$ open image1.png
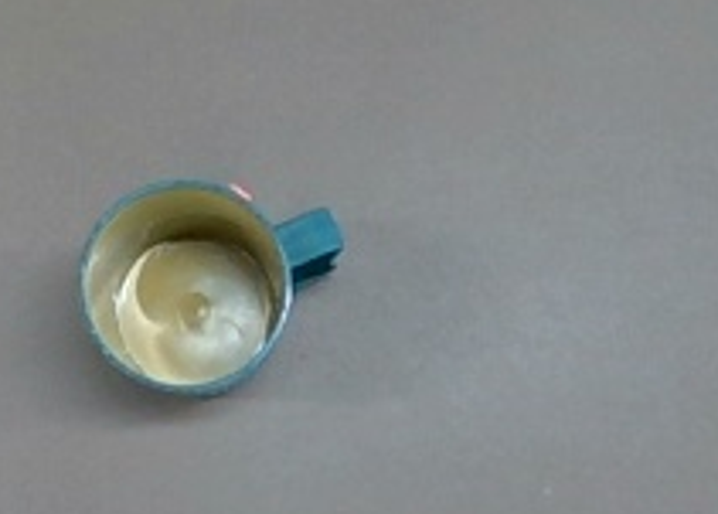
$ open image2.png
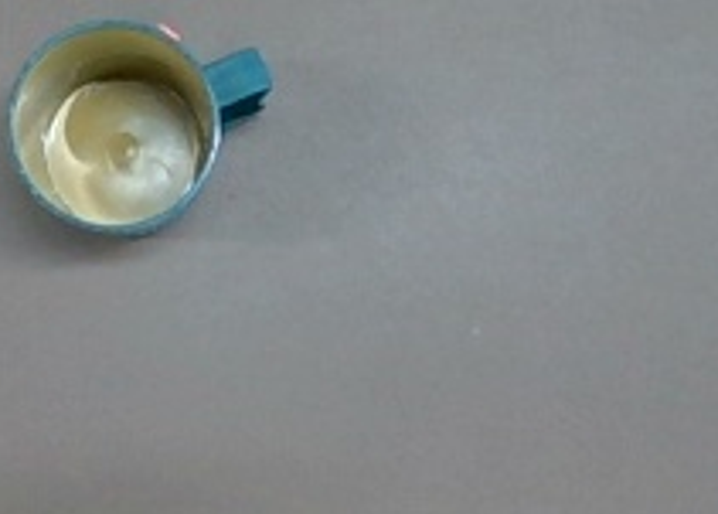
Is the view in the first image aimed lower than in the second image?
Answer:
No
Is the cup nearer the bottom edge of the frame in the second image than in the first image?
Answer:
No
